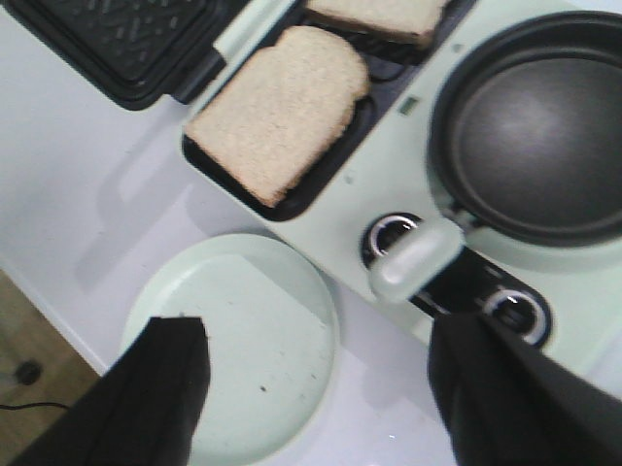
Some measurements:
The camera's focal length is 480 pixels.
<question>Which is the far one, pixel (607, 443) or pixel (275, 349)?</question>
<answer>pixel (275, 349)</answer>
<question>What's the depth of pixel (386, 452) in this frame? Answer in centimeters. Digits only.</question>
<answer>34.4</answer>
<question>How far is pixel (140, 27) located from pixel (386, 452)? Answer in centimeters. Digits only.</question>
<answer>35.9</answer>
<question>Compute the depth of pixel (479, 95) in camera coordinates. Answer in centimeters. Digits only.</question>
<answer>34.7</answer>
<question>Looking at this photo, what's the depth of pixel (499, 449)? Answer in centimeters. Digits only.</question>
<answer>7.4</answer>
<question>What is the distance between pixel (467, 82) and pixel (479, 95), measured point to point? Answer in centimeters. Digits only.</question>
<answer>1.4</answer>
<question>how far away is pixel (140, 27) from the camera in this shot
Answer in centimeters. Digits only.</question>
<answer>36.0</answer>
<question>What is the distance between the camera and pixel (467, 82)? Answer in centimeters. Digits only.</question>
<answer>34.3</answer>
